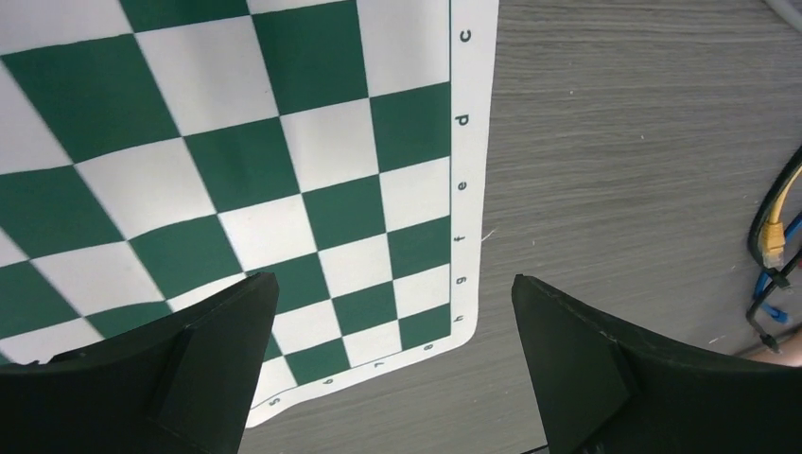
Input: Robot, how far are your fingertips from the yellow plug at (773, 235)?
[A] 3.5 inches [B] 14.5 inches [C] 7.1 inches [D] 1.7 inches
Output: B
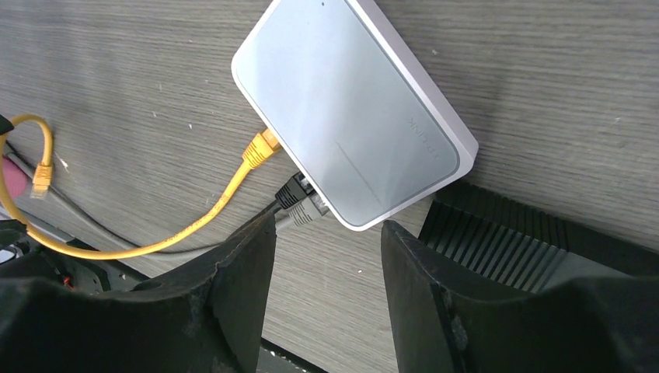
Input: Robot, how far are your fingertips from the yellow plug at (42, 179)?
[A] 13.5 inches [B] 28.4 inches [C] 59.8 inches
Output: A
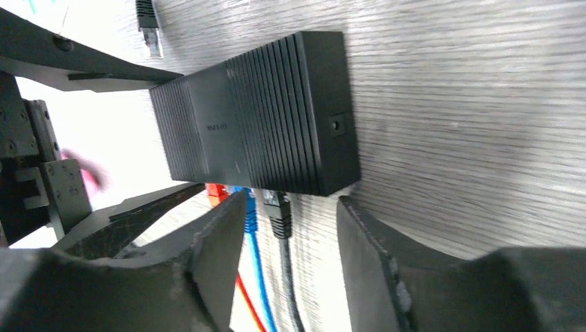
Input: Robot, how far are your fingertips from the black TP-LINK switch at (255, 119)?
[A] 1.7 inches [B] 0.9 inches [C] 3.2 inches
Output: A
